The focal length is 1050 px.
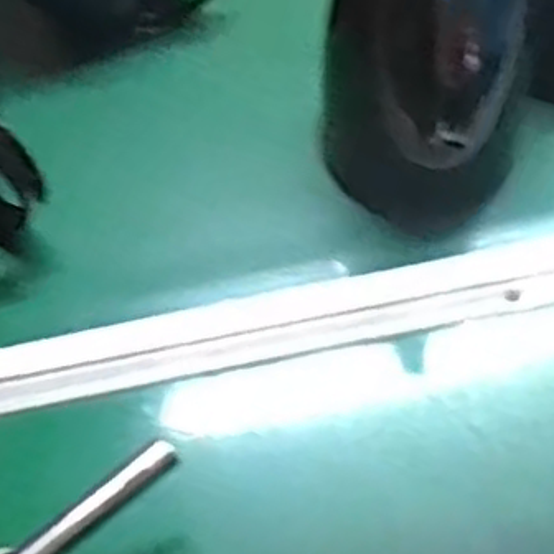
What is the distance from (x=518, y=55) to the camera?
23.47 inches

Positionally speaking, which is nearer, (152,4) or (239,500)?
(239,500)

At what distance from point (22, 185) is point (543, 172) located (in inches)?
12.78

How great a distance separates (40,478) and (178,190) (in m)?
0.227

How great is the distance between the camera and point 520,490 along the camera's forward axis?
1.865ft

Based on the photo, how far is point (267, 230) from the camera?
737 millimetres

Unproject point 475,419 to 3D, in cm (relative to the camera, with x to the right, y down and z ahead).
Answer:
(11.1, 8.0, 59.0)

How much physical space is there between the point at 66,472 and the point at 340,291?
7.78 inches

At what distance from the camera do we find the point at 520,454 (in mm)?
578

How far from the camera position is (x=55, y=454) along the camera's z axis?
620mm

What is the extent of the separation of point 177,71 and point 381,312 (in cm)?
25.6

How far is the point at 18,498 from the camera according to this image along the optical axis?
0.612 m

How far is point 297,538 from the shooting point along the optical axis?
0.565 meters

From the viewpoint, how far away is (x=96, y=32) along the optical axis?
732 millimetres

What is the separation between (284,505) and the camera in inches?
22.43

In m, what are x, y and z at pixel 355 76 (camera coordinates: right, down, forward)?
(0.044, -0.114, 0.604)

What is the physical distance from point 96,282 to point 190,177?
0.384ft

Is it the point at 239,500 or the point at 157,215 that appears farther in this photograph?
the point at 157,215

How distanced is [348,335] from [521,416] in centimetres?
11.3

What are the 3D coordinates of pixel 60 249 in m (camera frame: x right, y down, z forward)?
(-0.138, -0.017, 0.667)
